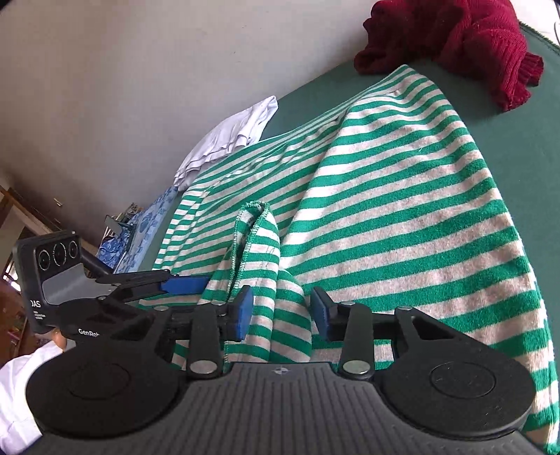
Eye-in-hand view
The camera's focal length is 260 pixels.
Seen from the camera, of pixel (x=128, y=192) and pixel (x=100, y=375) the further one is pixel (x=128, y=192).
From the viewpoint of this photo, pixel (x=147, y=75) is 51 cm away.
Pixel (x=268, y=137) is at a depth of 41 cm.
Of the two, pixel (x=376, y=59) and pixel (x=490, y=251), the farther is pixel (x=376, y=59).
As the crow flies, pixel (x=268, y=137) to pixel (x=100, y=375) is 41 cm.
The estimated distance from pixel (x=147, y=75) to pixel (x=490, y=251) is 73 cm.
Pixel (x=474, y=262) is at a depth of 11 cm.
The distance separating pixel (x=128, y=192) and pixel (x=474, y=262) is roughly 119 cm.
